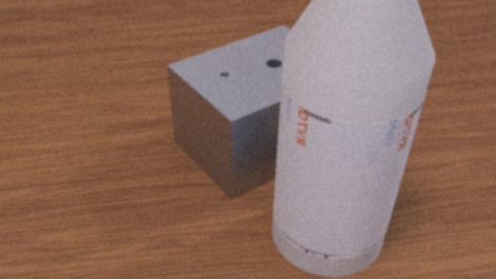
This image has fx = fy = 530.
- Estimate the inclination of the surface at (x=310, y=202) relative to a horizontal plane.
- 90 deg
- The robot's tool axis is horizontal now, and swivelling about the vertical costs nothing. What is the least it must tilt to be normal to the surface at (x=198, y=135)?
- 0 deg
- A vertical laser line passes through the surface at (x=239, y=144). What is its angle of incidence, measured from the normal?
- 90 deg
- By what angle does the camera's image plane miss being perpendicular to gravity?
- 51 deg
